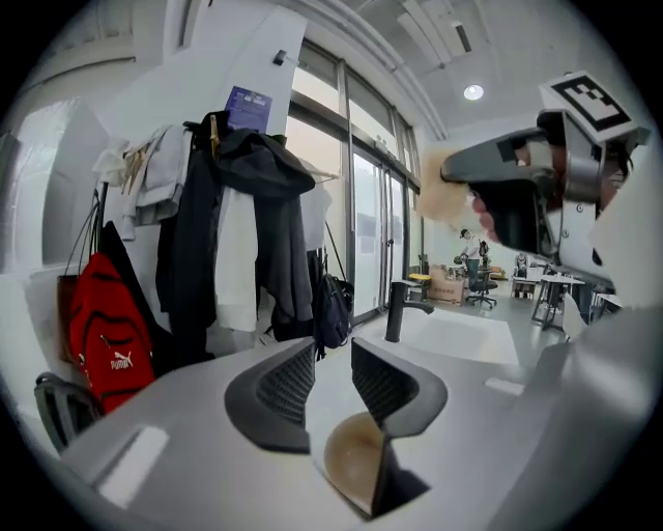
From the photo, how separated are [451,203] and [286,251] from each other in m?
0.547

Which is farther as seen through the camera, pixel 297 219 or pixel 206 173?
pixel 297 219

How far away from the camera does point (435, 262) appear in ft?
11.052

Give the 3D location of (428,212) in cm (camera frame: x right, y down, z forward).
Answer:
(10.6, -5.4, 14.7)

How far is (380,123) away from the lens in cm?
232.7

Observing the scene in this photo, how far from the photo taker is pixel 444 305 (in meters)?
2.723

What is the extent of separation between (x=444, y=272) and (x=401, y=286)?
3.356 meters

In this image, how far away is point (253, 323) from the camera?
0.497 meters

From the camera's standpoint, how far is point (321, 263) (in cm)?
89.1

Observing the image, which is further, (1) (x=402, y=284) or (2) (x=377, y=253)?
(2) (x=377, y=253)

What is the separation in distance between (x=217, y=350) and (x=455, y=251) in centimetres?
469.2

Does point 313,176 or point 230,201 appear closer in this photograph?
point 230,201

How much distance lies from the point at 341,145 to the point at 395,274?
2189 mm

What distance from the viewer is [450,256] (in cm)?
336.6

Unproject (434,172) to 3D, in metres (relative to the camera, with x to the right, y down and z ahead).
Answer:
(0.112, -0.095, 0.134)

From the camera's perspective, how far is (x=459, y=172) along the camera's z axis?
10.6cm

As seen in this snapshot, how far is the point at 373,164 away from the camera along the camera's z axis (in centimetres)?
214.9

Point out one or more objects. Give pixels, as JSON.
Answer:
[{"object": "red backpack", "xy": [105, 331]}]
